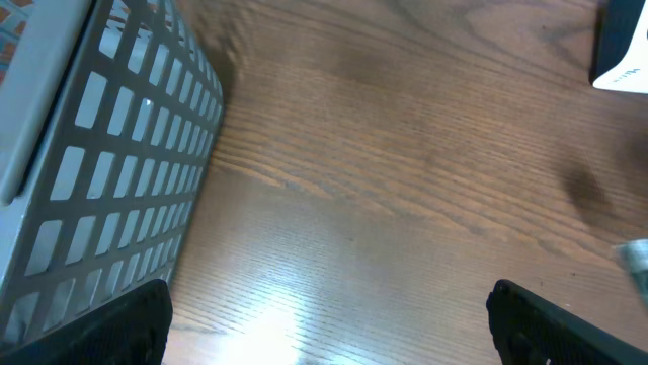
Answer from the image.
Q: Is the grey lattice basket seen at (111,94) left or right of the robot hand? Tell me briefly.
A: From what I can see, left.
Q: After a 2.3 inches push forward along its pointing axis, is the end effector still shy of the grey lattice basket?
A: yes
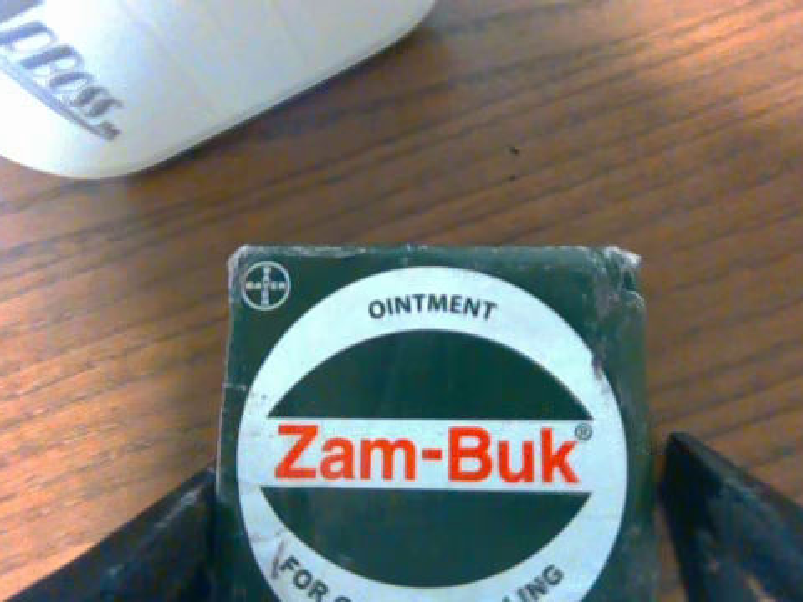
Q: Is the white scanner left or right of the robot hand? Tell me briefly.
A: From what I can see, left.
